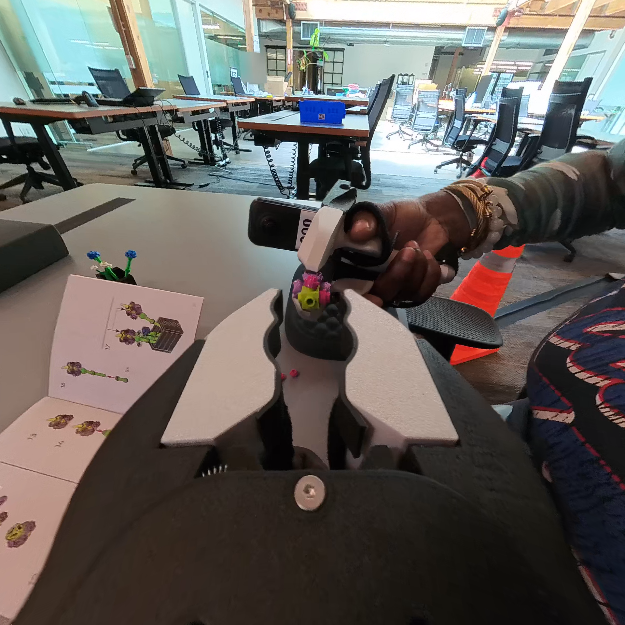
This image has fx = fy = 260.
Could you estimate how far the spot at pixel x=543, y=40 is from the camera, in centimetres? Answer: Close to 470.8 centimetres.
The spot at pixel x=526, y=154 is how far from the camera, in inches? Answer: Close to 90.4 inches.
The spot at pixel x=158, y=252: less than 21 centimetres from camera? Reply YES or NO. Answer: NO
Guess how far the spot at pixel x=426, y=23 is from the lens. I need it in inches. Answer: The spot at pixel x=426, y=23 sits about 194.3 inches away.
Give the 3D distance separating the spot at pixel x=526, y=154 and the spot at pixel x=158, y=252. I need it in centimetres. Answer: Estimated: 311.1 centimetres.
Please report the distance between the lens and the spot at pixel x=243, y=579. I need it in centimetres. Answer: Somewhere near 4.0 centimetres.
